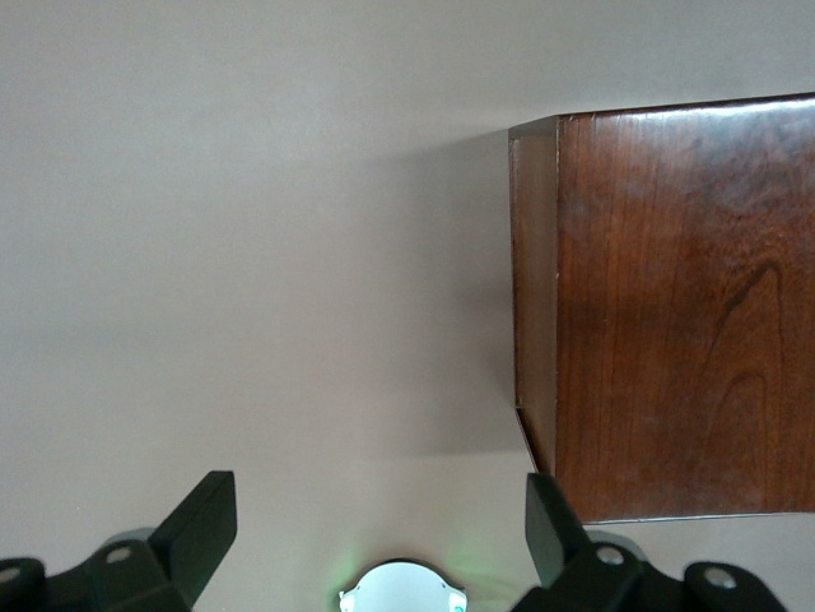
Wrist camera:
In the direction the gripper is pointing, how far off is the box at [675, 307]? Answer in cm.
21.6 centimetres.
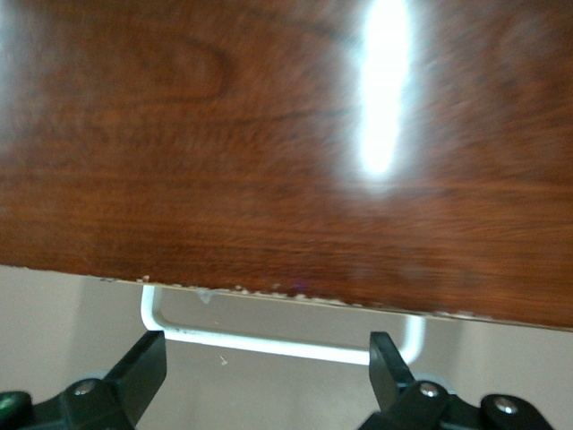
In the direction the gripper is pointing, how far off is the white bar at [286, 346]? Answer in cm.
3.5 centimetres.
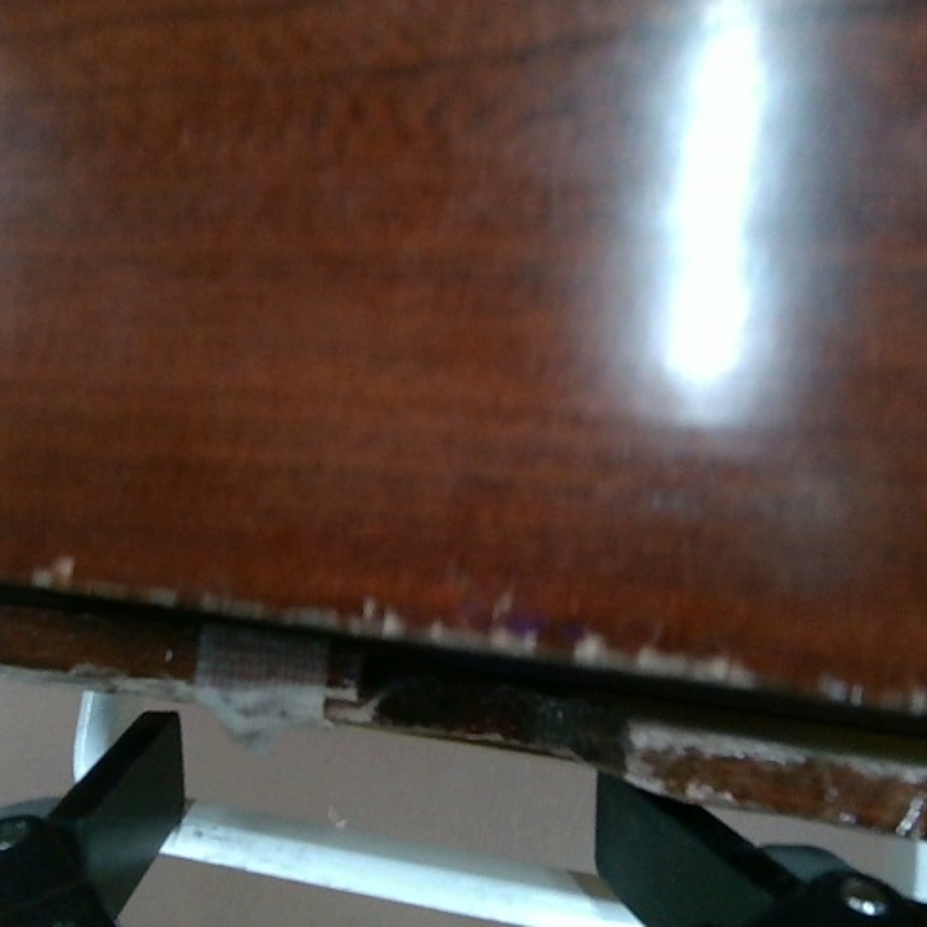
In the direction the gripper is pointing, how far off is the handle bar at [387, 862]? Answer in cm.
7.6 centimetres.
